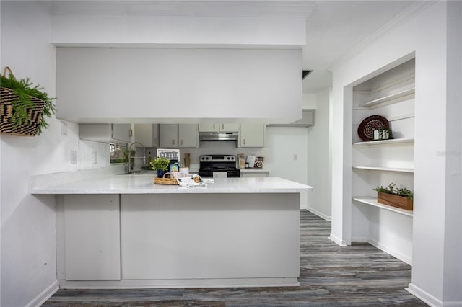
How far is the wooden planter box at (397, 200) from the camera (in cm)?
280.8
